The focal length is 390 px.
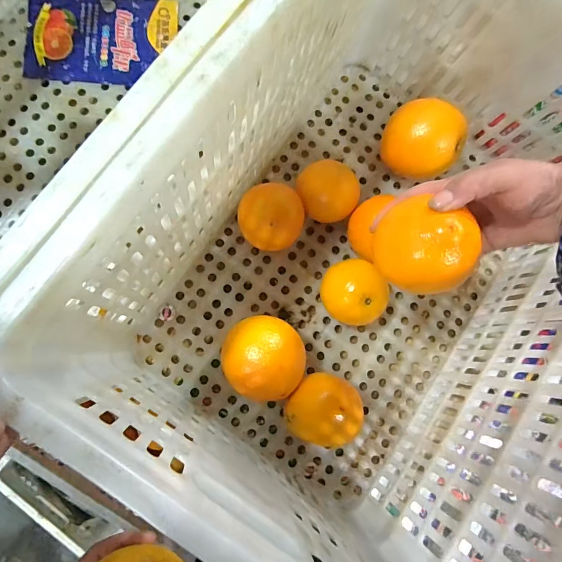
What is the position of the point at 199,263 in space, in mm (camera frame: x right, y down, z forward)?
(-115, -24, 538)

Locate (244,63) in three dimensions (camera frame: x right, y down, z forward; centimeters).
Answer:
(-2.7, -15.6, 28.5)

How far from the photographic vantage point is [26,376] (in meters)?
0.237

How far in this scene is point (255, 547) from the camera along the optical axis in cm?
23.6

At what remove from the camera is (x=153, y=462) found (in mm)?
243

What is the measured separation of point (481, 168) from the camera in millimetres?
289

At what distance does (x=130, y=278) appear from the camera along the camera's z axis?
34.6cm

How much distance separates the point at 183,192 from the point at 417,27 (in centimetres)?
42.6

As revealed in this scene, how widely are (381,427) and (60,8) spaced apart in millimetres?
758

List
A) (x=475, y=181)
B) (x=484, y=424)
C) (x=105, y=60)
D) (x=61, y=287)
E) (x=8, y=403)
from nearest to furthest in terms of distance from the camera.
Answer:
(x=8, y=403) < (x=61, y=287) < (x=475, y=181) < (x=484, y=424) < (x=105, y=60)

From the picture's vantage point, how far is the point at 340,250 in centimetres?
57.8

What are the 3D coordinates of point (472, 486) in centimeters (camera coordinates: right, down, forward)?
(18.6, 20.1, 38.3)

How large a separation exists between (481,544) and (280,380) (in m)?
0.231

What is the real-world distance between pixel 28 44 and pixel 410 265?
613mm

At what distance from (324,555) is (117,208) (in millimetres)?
299

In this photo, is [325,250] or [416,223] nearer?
[416,223]

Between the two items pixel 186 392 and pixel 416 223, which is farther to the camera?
pixel 186 392

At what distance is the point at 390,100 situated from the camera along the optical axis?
0.635 metres

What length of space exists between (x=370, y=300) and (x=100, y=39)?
0.538 metres

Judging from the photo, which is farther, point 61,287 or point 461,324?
point 461,324

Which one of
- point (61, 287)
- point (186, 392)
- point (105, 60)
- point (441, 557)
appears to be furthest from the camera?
point (105, 60)

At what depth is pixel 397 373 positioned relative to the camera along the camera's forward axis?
560 millimetres

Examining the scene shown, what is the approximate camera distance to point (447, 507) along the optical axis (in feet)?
1.283
